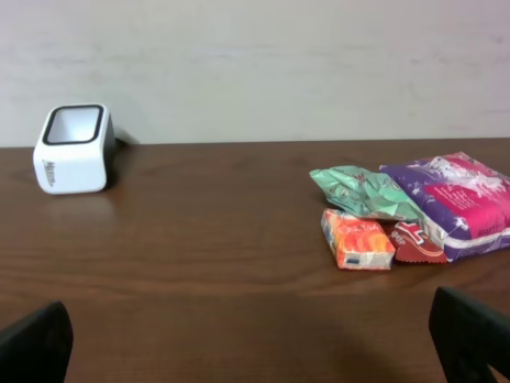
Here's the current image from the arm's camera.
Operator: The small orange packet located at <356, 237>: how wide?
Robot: 0.068 m
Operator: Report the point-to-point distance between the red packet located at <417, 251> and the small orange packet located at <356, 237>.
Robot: 0.057 m
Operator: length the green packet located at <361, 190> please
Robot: 0.107 m
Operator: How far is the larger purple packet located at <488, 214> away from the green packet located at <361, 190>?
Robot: 0.117 m
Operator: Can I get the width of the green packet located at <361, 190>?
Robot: 0.051 m
